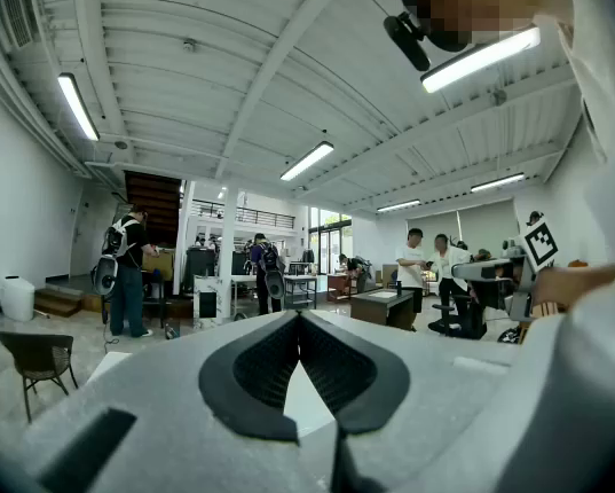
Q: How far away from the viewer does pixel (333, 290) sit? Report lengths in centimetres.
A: 474.5 centimetres
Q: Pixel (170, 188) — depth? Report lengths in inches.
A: 112.8 inches
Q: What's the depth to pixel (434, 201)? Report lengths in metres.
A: 4.419 metres
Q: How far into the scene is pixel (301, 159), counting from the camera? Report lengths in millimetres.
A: 2195 millimetres
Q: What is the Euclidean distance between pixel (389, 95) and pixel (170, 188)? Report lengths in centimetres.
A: 412.2 centimetres
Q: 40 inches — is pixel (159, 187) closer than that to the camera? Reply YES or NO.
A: NO
